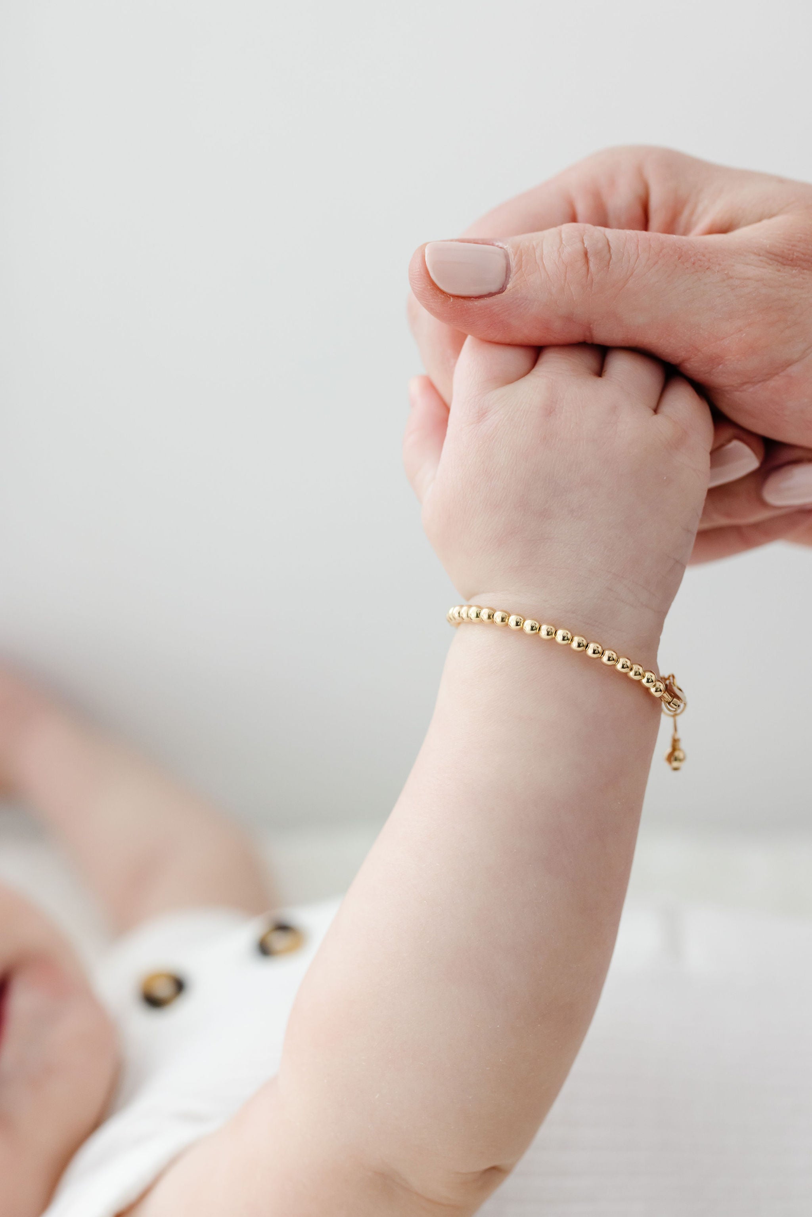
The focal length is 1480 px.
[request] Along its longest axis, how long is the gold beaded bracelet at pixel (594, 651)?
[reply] ~4.3 centimetres.
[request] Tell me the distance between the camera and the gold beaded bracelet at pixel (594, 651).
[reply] ~24.9 centimetres.
